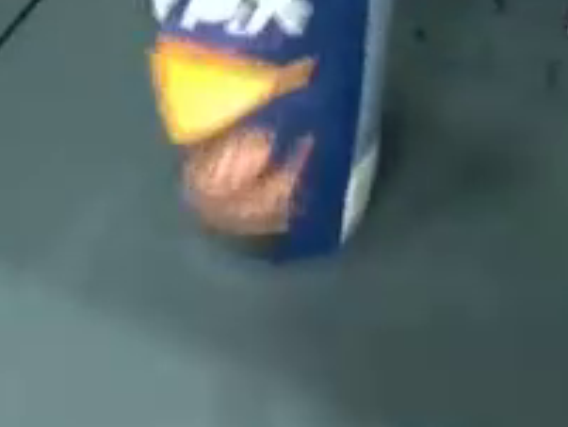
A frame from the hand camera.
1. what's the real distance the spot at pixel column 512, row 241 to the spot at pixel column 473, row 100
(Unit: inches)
The distance is about 2.4 inches.
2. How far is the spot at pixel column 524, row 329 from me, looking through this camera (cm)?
It's about 30.3 centimetres away.
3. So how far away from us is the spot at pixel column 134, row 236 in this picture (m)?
Maybe 0.320 metres.
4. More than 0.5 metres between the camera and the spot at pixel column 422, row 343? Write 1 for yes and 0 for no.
0
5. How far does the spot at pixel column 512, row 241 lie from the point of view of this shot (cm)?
Depth: 32.1 centimetres.
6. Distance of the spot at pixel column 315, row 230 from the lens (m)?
Around 0.283 metres.
